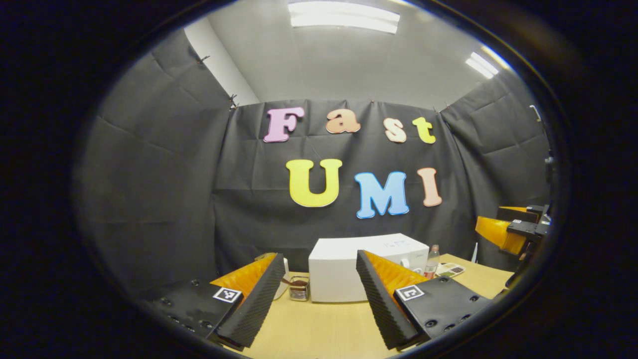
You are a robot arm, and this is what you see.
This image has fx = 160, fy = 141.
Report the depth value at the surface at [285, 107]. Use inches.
46.7 inches.
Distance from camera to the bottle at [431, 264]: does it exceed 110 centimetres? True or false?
False.
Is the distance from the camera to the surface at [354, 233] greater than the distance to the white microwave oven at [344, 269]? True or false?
True.
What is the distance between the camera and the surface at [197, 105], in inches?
26.8 inches.
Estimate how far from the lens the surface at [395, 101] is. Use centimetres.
217.3 centimetres.
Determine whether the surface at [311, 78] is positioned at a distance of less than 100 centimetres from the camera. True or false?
False.
